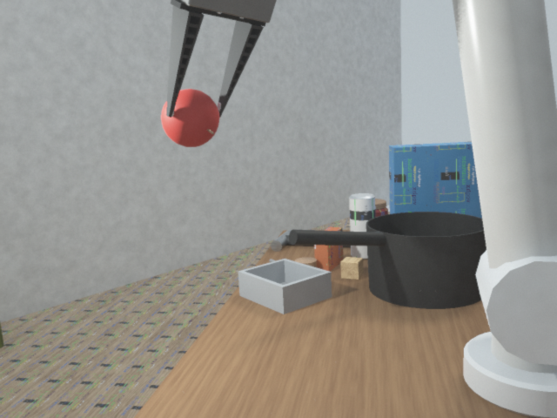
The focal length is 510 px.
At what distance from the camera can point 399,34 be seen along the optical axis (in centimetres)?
573.3

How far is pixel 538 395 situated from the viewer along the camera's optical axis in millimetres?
497

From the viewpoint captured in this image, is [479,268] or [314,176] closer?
[479,268]

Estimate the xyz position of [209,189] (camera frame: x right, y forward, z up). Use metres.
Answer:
(-0.533, 3.942, 0.151)

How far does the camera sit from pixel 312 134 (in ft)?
15.665

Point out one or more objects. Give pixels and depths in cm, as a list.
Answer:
- cube (352, 268): 94.5 cm
- tray (286, 293): 79.9 cm

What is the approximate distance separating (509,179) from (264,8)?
324mm

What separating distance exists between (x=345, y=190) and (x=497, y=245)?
15.531 ft

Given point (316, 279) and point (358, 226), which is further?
point (358, 226)

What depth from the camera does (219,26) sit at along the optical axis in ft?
12.731

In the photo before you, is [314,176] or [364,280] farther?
[314,176]

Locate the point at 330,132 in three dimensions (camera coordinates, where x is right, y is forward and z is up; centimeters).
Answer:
(50.3, 497.2, 74.0)

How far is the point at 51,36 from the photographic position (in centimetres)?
299.0

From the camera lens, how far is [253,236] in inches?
170.62

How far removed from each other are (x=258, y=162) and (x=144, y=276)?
4.467ft

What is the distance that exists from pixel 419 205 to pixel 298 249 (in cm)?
30.9

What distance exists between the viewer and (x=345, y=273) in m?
0.952

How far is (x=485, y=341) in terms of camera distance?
595mm
